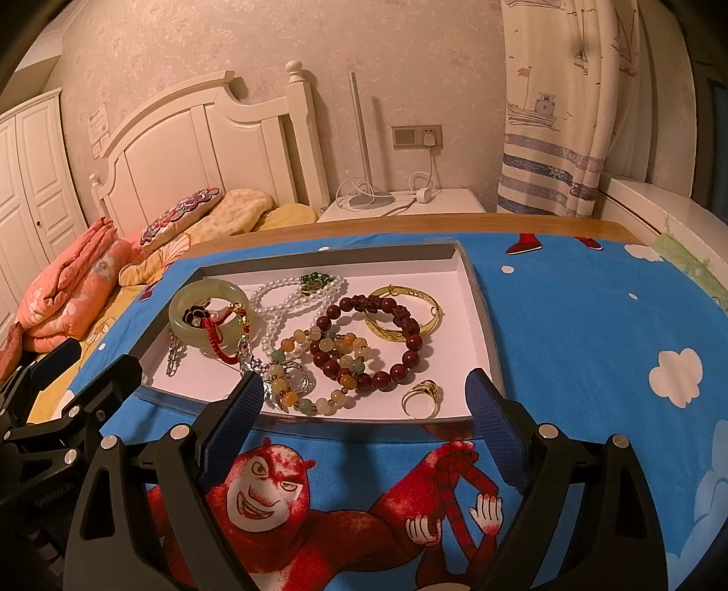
Question: How far back from the lens is point <431, 276>?
(A) 0.119 m (B) 0.081 m (C) 0.256 m (D) 0.174 m
Answer: C

Question: Give the 3D distance separating point <392, 113> and point <431, 276>.
(A) 0.568 m (B) 0.261 m (C) 0.385 m (D) 0.838 m
Answer: D

Question: Which lies at the greater depth: point <474, 361> or point <551, 257>?
(A) point <474, 361> (B) point <551, 257>
Answer: B

Question: Can you see whether point <406, 130> or point <170, 190> is farther from the camera?
(A) point <406, 130> (B) point <170, 190>
Answer: B

Question: What's the camera depth reading for point <158, 122>?
(A) 0.812 m (B) 1.507 m
Answer: A

Question: the depth at point <392, 113>?
(A) 2.315 m (B) 1.371 m (C) 0.812 m
Answer: C

Question: Please determine how far apart point <406, 130> and point <474, 361> are.
(A) 0.424 m (B) 0.287 m (C) 0.924 m (D) 0.626 m
Answer: C

